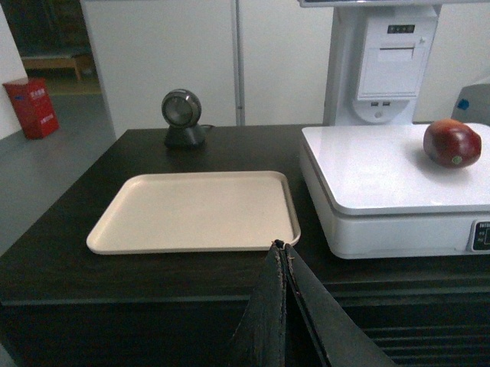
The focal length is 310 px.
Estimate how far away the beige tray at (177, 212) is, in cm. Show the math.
Actual size ≈ 30.4 cm
Edge pixels: (102, 215), (294, 209)
Size in pixels = √((294 − 102)² + (215 − 209)²) = 192 px
Depth = focal length × actual size / size in pixels = 310 × 30.4 / 192 = 49.1 cm
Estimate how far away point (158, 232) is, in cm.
46.4
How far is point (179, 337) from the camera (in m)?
0.392
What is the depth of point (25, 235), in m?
0.467
